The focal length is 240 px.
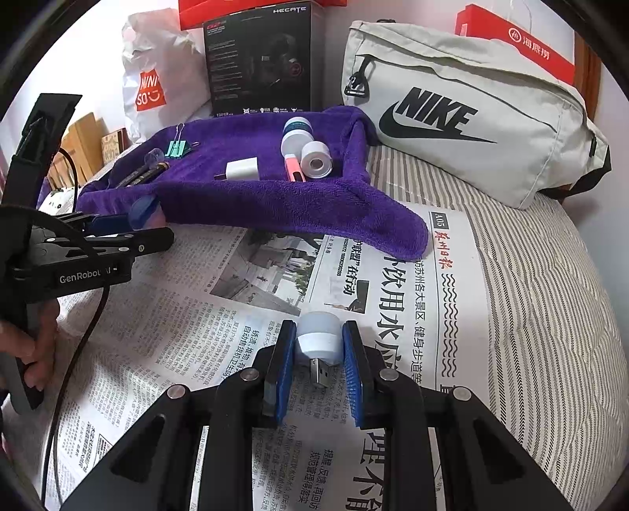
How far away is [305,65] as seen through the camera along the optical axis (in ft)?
0.966

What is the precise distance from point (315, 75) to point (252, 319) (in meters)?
0.419

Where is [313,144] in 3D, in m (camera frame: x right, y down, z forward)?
(-0.006, -0.118, 0.211)

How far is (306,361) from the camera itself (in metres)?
0.103

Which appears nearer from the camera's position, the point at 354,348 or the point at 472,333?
the point at 354,348

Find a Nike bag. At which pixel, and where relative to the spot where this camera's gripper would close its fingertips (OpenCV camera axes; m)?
[472, 122], offset (0.164, -0.193, 0.057)

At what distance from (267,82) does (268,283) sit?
38.8 cm

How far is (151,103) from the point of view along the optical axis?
29.6 centimetres

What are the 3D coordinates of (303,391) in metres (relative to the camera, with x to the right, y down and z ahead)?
(-0.007, 0.057, 0.101)

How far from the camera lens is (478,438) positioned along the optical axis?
47 mm

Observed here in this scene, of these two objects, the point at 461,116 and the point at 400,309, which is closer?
the point at 400,309

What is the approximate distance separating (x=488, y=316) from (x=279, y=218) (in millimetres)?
157

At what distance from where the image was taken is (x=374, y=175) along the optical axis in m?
0.237

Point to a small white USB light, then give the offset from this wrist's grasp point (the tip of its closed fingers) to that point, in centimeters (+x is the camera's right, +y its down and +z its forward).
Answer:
[317, 333], offset (-0.2, -0.7, -2.4)

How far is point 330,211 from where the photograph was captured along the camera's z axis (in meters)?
0.157

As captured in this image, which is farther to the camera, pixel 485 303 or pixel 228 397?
pixel 485 303

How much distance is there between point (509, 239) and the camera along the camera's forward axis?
178 millimetres

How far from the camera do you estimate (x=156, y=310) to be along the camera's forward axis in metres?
0.131

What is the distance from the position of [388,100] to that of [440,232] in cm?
19.3
